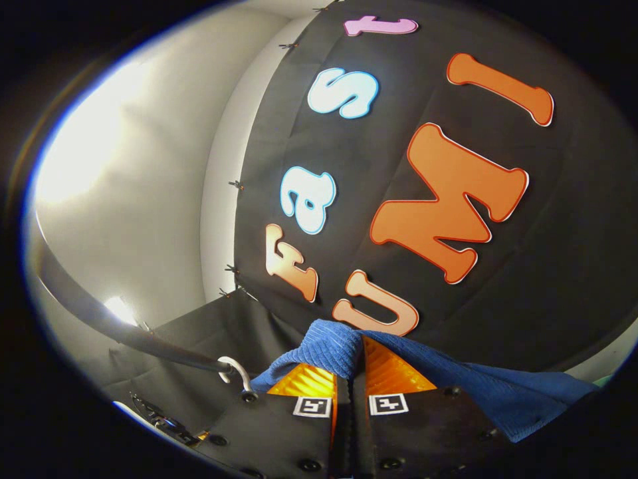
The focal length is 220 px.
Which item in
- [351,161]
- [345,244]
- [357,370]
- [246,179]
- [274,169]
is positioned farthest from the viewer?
[246,179]

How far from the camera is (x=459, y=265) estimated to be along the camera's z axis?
1.521 feet

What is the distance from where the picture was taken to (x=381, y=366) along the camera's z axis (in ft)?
0.309

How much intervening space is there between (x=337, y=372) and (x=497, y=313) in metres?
0.647

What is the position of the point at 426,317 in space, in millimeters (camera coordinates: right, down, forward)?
(336, 282, 573)

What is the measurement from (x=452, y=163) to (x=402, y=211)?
0.191m

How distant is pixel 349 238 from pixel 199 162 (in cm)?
115.4

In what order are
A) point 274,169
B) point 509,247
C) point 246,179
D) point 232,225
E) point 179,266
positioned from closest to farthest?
point 509,247
point 274,169
point 246,179
point 232,225
point 179,266

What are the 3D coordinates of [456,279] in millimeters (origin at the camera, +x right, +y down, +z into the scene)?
(368, 123, 480)

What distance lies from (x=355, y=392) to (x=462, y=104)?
1.984 ft

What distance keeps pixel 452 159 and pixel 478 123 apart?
135 mm

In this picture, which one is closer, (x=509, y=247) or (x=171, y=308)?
(x=509, y=247)

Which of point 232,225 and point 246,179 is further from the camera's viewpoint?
point 232,225

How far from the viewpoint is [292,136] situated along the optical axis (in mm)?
670

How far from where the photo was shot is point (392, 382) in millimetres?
78

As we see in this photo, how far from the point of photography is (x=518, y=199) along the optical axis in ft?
1.066

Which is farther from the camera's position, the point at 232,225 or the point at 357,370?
the point at 232,225

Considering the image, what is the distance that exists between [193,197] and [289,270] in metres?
0.969

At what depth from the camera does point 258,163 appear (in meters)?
0.824

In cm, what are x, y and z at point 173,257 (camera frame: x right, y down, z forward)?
(-106.4, 13.2, 128.3)

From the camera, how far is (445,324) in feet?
1.808

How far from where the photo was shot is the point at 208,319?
0.845 metres

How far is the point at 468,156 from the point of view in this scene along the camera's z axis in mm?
369
